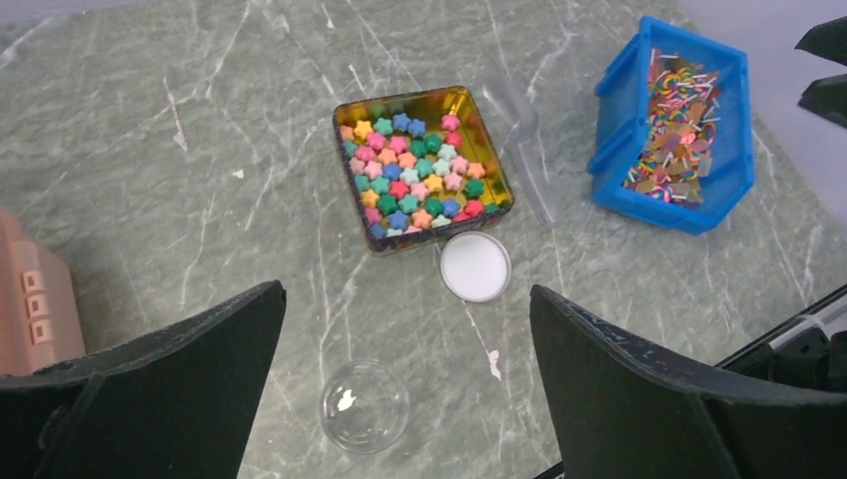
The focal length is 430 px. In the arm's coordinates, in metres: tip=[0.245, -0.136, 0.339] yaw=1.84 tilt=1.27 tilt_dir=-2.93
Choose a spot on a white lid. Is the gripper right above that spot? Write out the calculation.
White lid: at (474, 256)
Going straight down, the gripper lands at: (352, 373)
Gap right in the image ≈ 0.134 m
Gap up in the image ≈ 0.136 m
Image right, in the arm's axes = (cos(yaw), sin(yaw)) = (cos(1.84), sin(1.84)) = (-0.266, 0.964)
Image up, in the arm's axes = (-sin(yaw), cos(yaw)) = (-0.964, -0.266)
Move = gap right · image right + gap up · image up = 0.134 · (-0.266, 0.964) + 0.136 · (-0.964, -0.266) = (-0.167, 0.093) m
New position = tip + move = (0.245, -0.136) + (-0.167, 0.093) = (0.078, -0.043) m
Distance to move = √((-0.167)² + 0.093²) = 0.191 m
Lined up (within 0.02 m)? 0.191 ≥ 0.02, so no
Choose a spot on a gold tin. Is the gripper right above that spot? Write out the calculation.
Gold tin: at (430, 104)
Going straight down, the gripper lands at: (352, 373)
Gap right in the image ≈ 0.073 m
Gap up in the image ≈ 0.323 m
Image right, in the arm's axes = (cos(yaw), sin(yaw)) = (cos(1.84), sin(1.84)) = (-0.266, 0.964)
Image up, in the arm's axes = (-sin(yaw), cos(yaw)) = (-0.964, -0.266)
Move = gap right · image right + gap up · image up = 0.073 · (-0.266, 0.964) + 0.323 · (-0.964, -0.266) = (-0.331, -0.016) m
New position = tip + move = (0.245, -0.136) + (-0.331, -0.016) = (-0.086, -0.152) m
Distance to move = √((-0.331)² + (-0.016)²) = 0.331 m
Lined up (within 0.02 m)? 0.331 ≥ 0.02, so no
